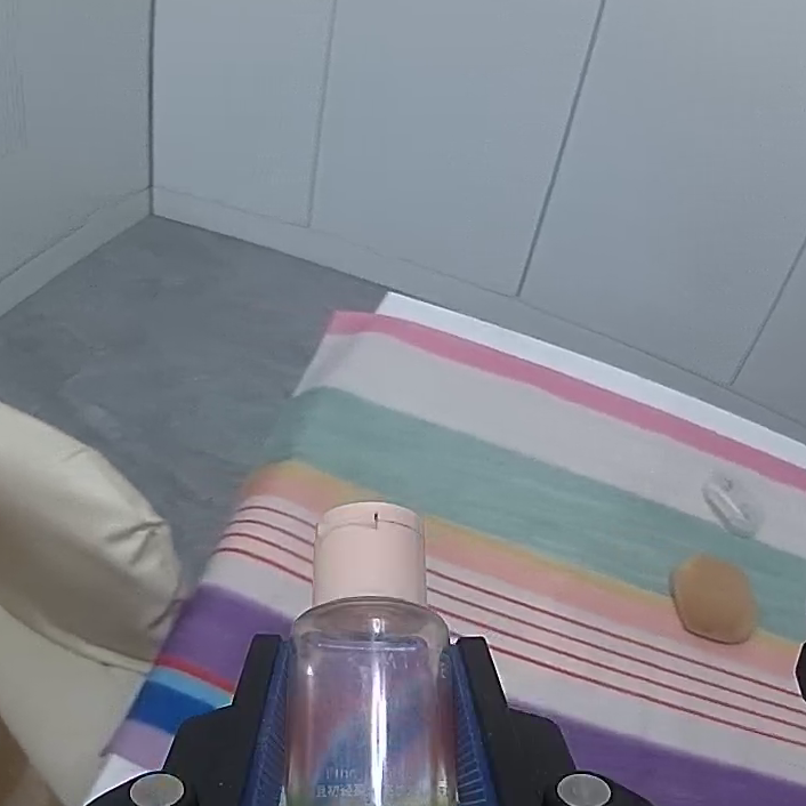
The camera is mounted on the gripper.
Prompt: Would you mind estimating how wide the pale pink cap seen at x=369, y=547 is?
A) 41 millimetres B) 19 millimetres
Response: B) 19 millimetres

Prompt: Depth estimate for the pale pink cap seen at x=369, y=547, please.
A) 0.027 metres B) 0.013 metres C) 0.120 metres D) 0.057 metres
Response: C) 0.120 metres

